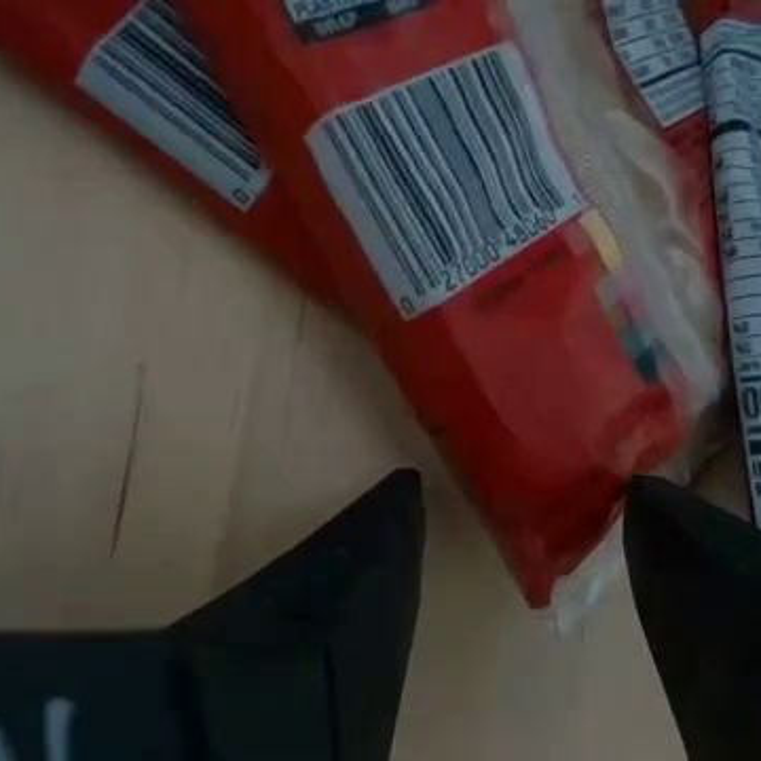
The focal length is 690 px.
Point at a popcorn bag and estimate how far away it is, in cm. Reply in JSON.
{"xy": [508, 231], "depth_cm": 9.1}
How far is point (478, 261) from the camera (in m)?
0.089
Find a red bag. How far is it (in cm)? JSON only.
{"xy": [108, 51], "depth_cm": 8.8}
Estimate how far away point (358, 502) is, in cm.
9.2
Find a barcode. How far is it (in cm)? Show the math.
Position in the image: (447, 176)
Endpoints: (404, 83), (495, 264)
Apparent size = sqrt((495 - 404)^2 + (264 - 83)^2) = 203 px
True size ≈ 2.6 cm
Depth = focal length * true size / apparent size = 690 * 2.6 / 203 = 8.8 cm
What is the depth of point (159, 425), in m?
0.088
